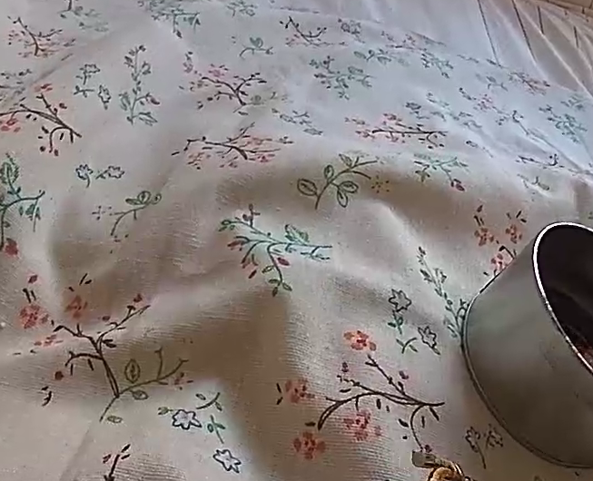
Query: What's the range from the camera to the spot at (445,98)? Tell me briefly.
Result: It's 40.8 centimeters away.
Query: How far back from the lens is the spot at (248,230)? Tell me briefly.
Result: It's 22.6 centimeters away.
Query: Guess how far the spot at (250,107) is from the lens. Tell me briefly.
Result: 32.1 centimeters.
